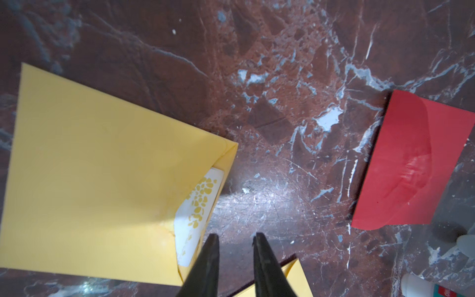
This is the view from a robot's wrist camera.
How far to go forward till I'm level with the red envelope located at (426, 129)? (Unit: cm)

Still 4.7 centimeters.

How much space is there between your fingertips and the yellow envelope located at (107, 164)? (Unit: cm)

Close to 7.9 centimeters.

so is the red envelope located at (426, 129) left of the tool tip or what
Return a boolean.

false

